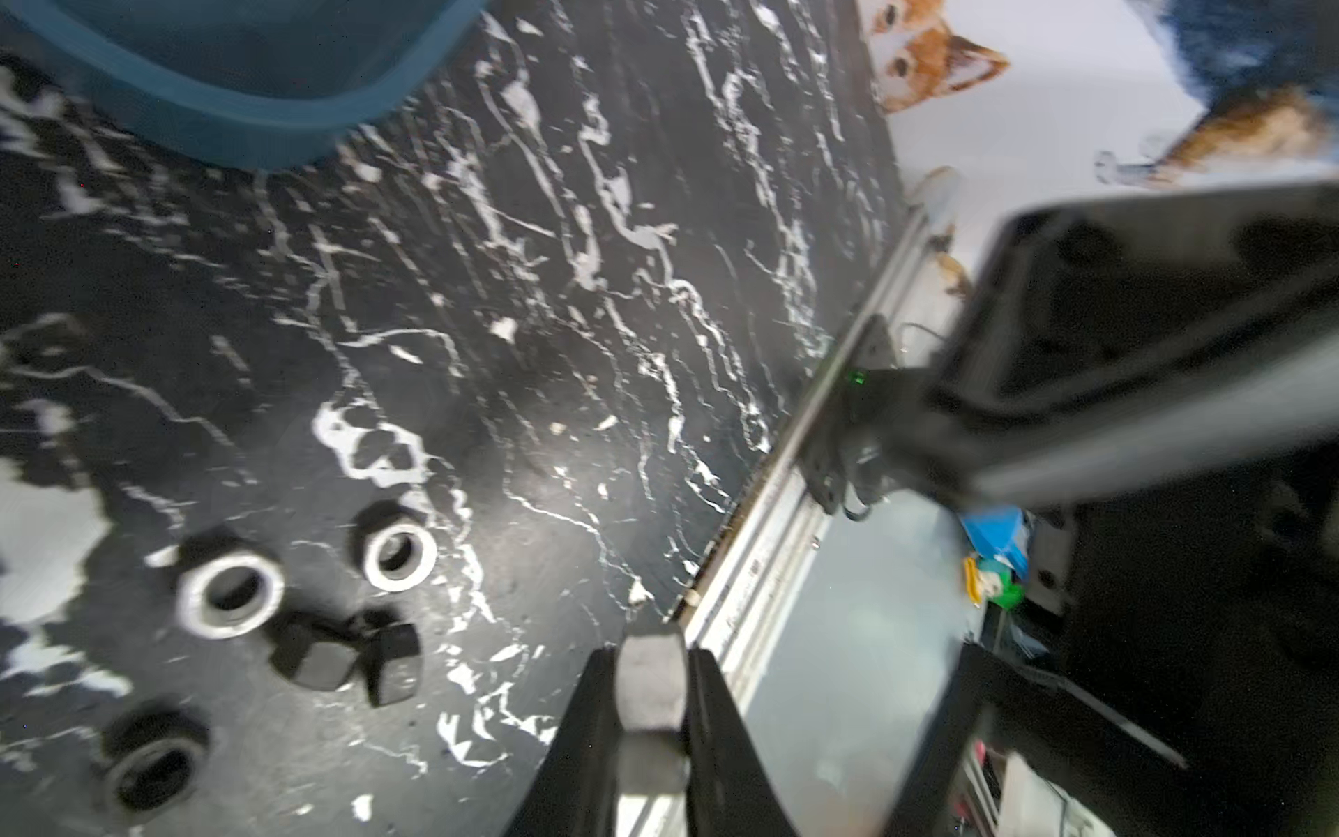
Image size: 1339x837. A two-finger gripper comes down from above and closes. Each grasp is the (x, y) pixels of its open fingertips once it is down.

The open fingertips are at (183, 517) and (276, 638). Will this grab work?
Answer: No

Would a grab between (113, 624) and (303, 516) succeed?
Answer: Yes

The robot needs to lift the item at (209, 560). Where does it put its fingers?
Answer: [[114, 682], [325, 506]]

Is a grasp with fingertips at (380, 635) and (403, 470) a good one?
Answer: No

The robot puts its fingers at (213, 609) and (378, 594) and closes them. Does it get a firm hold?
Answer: No

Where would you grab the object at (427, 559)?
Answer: [[345, 520], [438, 575]]

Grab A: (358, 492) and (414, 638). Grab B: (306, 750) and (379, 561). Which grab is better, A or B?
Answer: B

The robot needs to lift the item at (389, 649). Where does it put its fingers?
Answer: [[320, 727], [366, 584]]

